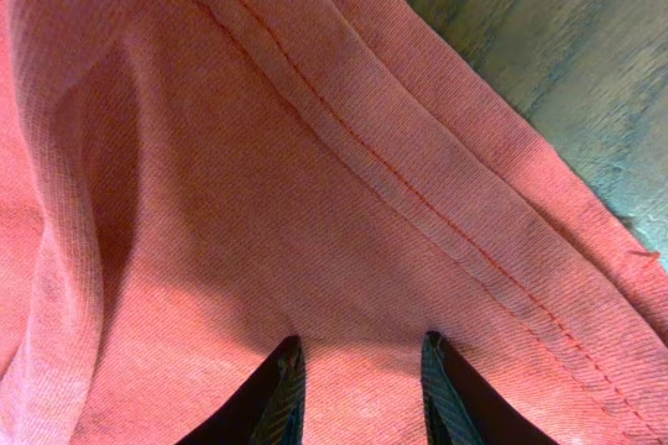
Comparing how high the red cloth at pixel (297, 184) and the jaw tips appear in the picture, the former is higher.
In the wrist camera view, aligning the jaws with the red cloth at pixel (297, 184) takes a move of 1.4 cm to the left and 4.3 cm up.
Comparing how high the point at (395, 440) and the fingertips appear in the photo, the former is lower.
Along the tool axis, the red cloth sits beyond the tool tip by 0.7 cm.
